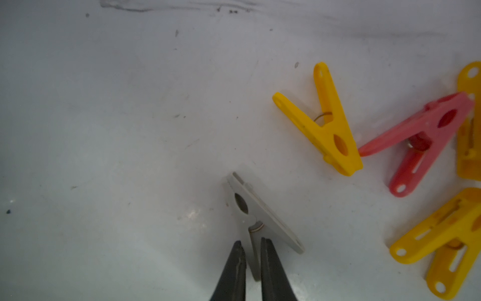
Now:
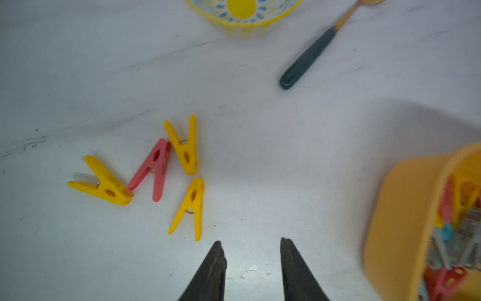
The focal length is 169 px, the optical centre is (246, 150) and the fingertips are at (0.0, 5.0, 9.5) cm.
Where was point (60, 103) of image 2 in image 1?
out of view
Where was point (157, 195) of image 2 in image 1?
[404, 186]
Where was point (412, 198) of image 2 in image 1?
out of view
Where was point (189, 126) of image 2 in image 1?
out of view
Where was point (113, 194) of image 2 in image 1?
[344, 150]
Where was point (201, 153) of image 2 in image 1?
out of view
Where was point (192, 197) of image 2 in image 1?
[473, 225]
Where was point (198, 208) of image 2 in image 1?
[473, 244]
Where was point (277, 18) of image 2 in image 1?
out of view
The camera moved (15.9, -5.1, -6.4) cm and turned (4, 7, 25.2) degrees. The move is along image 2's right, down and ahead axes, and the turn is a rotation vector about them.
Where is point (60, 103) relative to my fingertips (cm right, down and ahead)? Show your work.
In image 1: out of view, so can't triangulate
Depth ≈ 16.5 cm
Right of the camera ≈ -18.3 cm
Down from the camera ≈ -4.4 cm
From the fingertips = (right, down, depth) - fingertips = (-18.3, -4.4, 16.5) - (0.0, 5.0, 9.5) = (-18.3, -9.4, 7.0) cm
If I closed now, would that point be between the fingertips? no
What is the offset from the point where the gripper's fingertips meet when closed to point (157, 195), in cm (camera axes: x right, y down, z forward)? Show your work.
In image 1: (404, 186)
Lens distortion: small
With the camera's turn undone = (404, 186) rotated by (-4, -7, -25.2) degrees = (372, 134)
Disparity in x = 372 - 157 = 215 px
Pixels from centre = 372 - 246 = 126 px
Depth = (focal length × move right - pixels from centre × move ahead) / disparity = (169 × 15.9 - 126 × (-6.4)) / 215 = (2687.1 - (-806.4)) / 215 = 3493.5 / 215 = 16.2 cm
Right of the camera ≈ -8.6 cm
Down from the camera ≈ 4.0 cm
From the fingertips = (right, down, depth) - fingertips = (-8.6, 4.0, 16.2) - (0.0, 5.0, 9.5) = (-8.6, -1.0, 6.7) cm
If I closed now, would that point be between the fingertips? no
